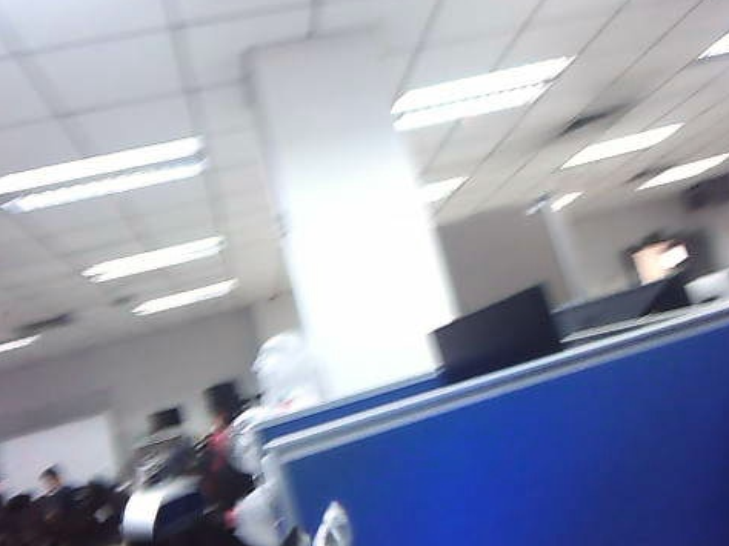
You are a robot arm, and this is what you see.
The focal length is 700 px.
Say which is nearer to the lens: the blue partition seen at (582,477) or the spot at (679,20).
The blue partition seen at (582,477).
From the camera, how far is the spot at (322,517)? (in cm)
It's about 61.8 cm away.
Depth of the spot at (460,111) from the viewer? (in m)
About 2.989 m.
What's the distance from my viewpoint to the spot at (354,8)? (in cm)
Maybe 214.2 cm.
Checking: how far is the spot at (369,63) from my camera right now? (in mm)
Around 2290 mm.
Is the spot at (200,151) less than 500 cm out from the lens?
yes
